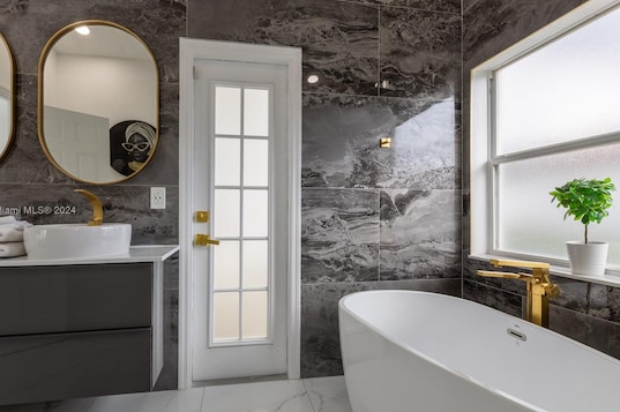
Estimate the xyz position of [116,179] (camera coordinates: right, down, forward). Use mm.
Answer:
(-1083, -148, 1835)

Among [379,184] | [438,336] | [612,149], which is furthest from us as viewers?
[379,184]

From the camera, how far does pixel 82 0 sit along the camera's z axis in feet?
5.95

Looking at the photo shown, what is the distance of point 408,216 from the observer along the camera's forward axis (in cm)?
224

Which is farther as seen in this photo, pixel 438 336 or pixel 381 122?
pixel 381 122

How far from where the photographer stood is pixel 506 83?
2164 millimetres

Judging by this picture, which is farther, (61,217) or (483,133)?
(483,133)

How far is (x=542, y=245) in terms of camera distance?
1.89 meters

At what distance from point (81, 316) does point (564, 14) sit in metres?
2.60

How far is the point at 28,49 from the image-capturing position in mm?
1750

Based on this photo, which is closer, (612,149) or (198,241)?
(612,149)

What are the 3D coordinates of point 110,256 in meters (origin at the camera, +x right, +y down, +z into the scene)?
(-0.90, 0.23, 1.48)

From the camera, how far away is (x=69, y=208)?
1.78 meters

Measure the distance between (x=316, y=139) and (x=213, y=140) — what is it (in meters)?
0.64

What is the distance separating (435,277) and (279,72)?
169cm

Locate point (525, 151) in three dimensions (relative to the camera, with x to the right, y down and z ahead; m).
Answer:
(1.22, -0.31, 1.96)

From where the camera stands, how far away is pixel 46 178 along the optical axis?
176cm

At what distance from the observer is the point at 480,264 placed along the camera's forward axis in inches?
84.6

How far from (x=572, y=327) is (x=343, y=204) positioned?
1278 millimetres

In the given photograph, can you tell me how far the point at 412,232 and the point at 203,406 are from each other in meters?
1.61

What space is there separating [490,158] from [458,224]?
0.47 m

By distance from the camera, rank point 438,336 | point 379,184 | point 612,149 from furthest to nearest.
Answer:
point 379,184 → point 438,336 → point 612,149

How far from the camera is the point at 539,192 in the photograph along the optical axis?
6.29 ft
